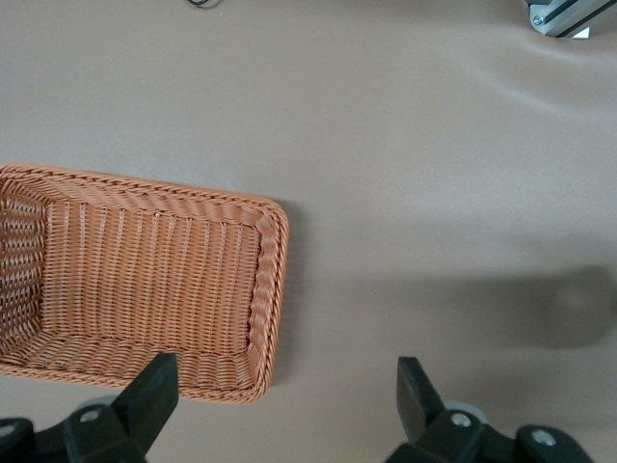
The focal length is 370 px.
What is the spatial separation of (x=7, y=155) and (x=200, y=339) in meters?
0.341

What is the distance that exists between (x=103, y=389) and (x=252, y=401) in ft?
0.712

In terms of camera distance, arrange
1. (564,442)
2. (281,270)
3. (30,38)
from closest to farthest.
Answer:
(564,442), (281,270), (30,38)

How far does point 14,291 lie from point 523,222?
0.657 m

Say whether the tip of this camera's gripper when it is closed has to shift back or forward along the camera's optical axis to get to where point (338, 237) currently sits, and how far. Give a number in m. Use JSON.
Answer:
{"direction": "forward", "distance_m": 0.333}

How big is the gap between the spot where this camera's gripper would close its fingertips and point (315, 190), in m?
0.350

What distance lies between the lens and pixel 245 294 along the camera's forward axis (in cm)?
49.0

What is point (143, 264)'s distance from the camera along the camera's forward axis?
0.483m

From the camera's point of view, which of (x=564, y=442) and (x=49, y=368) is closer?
(x=564, y=442)

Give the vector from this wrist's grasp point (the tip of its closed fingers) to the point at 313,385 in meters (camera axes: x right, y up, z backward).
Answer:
(0.013, -0.141, -0.343)

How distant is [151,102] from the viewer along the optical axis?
1.567 feet

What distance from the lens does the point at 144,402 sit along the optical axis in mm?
120

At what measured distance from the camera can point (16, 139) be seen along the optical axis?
1.555 feet

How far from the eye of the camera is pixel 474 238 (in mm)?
504

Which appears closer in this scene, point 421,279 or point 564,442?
point 564,442

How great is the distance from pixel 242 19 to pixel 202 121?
13.9 centimetres

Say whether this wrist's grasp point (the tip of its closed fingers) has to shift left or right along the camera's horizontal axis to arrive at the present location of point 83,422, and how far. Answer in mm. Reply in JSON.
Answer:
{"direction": "left", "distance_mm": 52}

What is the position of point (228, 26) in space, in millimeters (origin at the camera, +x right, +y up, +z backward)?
(-107, 268, -476)

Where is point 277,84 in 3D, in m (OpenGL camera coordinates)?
(-0.044, 0.196, -0.482)

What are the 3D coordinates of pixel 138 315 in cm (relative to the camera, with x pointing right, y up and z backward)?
(-22.7, -10.5, -48.7)

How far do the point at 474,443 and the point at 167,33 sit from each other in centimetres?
54.0

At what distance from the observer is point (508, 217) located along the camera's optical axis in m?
0.504

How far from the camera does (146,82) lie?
18.73 inches

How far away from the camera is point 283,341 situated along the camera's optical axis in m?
0.502

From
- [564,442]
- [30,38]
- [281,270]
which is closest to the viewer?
[564,442]

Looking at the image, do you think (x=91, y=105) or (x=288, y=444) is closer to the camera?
(x=91, y=105)

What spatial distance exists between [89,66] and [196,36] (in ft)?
0.464
